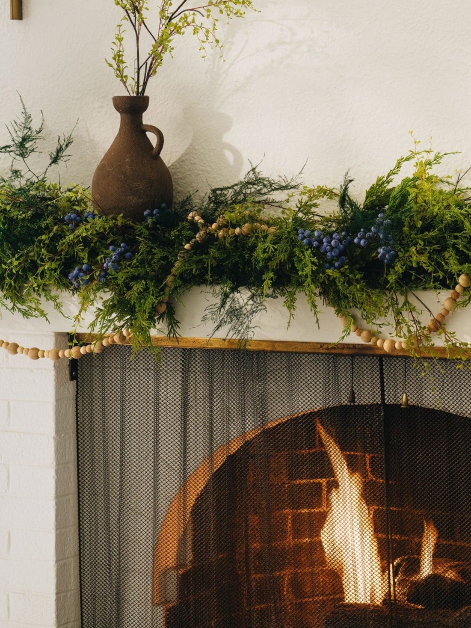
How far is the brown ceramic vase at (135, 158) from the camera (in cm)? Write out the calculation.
Edges: (134, 95), (133, 219)
Actual span ≈ 26.4 cm
Span in pixels = sqrt((134 - 133)^2 + (219 - 95)^2) = 124 px
Focal length ≈ 1240 px
Distance from the camera = focal length * actual span / span in pixels = 1240 * 26.4 / 124 = 264.0 cm
